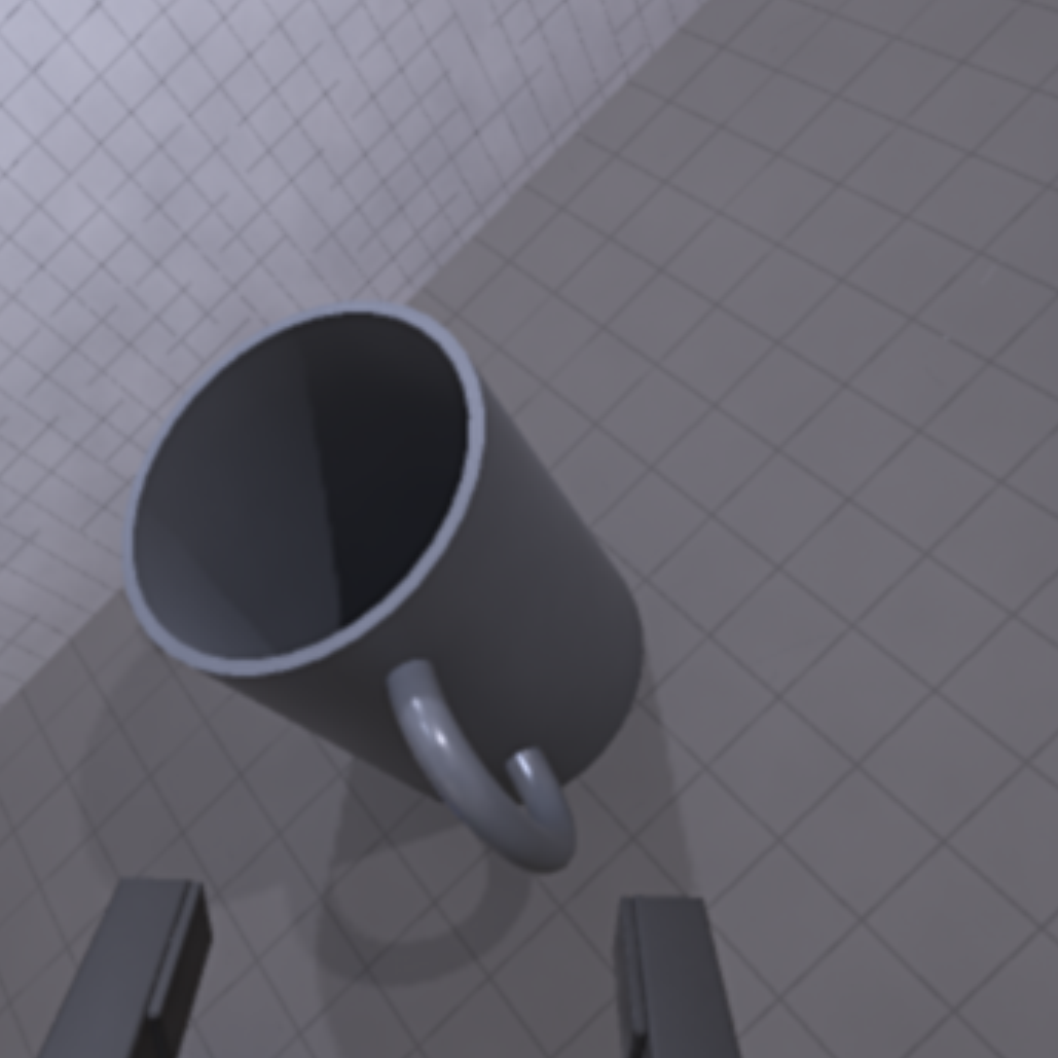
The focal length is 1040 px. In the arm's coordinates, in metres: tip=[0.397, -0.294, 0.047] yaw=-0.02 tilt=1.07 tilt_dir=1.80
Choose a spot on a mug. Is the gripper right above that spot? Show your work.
Mug: pixel (340, 519)
Spot straight below the gripper: (660, 997)
Offset right in the picture ≈ -0.073 m
Offset up in the picture ≈ 0.121 m
Picture right, in the arm's axes = (cos(yaw), sin(yaw)) = (cos(-0.02), sin(-0.02)) = (1.000, -0.020)
Picture up, in the arm's axes = (-sin(yaw), cos(yaw)) = (0.020, 1.000)
Move = offset right × picture right + offset up × picture up = -0.073 × (1.000, -0.020) + 0.121 × (0.020, 1.000) = (-0.071, 0.122) m
Target = tip + move = (0.397, -0.294) + (-0.071, 0.122) = (0.326, -0.172) m
Length of the move = √((-0.071)² + 0.122²) = 0.141 m
Lined up (within 0.02 m)? 0.141 ≥ 0.02, so no
